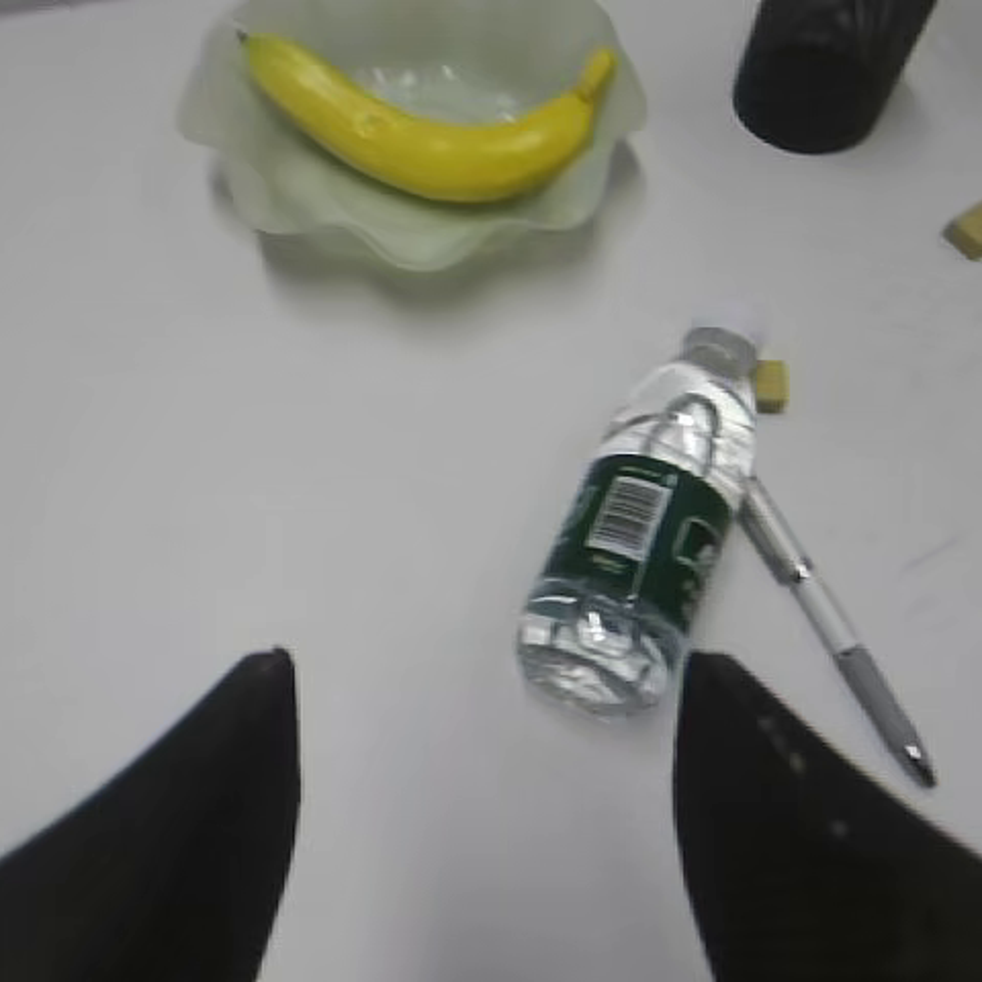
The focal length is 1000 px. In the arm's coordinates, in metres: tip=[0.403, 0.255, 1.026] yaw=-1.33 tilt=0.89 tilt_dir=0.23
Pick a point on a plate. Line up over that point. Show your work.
Plate: at (414, 203)
Going straight down, the gripper lands at: (458, 930)
Gap right in the image ≈ -0.026 m
Gap up in the image ≈ 0.329 m
Image right, in the arm's axes = (cos(yaw), sin(yaw)) = (cos(-1.33), sin(-1.33)) = (0.238, -0.971)
Image up, in the arm's axes = (-sin(yaw), cos(yaw)) = (0.971, 0.238)
Move = gap right * image right + gap up * image up = -0.026 * (0.238, -0.971) + 0.329 * (0.971, 0.238) = (0.313, 0.104) m
Goal = tip + move = (0.403, 0.255) + (0.313, 0.104) = (0.716, 0.359) m
Length of the move = sqrt(0.313^2 + 0.104^2) = 0.330 m
Lined up already (within 0.02 m)? 0.330 >= 0.02, so no
